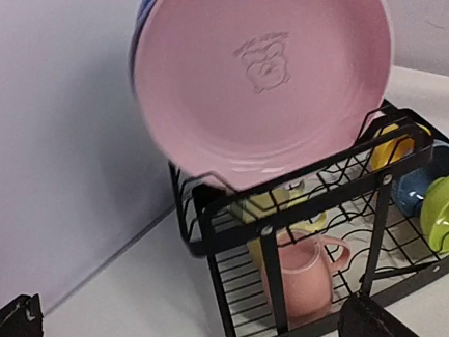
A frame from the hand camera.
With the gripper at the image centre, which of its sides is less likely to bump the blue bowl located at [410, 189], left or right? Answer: left
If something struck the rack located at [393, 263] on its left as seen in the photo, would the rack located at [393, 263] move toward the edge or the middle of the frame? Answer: the edge
